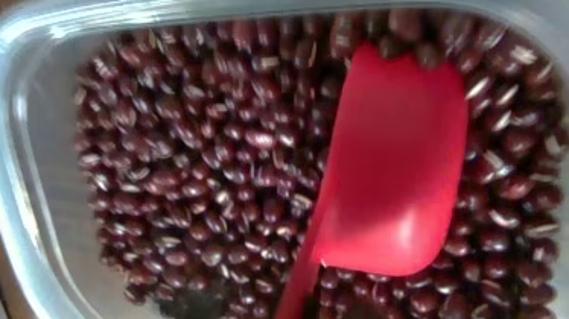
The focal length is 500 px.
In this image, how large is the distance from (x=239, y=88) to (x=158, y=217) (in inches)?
2.00

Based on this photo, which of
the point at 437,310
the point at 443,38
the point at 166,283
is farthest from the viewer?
the point at 166,283

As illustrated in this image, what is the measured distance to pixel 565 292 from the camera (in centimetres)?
10.9

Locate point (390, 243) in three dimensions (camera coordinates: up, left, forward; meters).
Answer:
(-0.019, -0.024, 0.111)

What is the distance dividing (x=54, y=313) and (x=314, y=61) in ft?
0.36

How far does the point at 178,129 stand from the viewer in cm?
13.9

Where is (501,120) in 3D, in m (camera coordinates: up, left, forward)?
(0.009, -0.048, 0.107)

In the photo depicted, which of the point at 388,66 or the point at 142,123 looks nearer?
the point at 388,66

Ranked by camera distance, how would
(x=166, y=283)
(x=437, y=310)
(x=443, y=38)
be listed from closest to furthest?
(x=443, y=38) < (x=437, y=310) < (x=166, y=283)

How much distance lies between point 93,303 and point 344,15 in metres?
0.12

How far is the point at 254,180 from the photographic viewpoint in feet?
0.47

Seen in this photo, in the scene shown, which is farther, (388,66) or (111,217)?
(111,217)

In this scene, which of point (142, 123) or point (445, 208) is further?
point (142, 123)

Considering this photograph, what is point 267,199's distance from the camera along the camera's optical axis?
0.464 ft

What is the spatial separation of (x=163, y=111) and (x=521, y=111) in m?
0.09

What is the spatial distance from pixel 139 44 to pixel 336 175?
0.07m

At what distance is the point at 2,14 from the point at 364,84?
7.33 inches

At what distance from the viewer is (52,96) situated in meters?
0.14

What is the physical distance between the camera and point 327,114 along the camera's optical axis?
12.3 centimetres

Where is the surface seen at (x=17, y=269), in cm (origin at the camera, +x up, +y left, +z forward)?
(-3.3, 8.0, 15.0)

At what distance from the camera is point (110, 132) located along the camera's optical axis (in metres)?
0.15

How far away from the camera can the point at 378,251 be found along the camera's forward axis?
0.11 metres

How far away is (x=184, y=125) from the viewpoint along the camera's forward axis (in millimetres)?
138
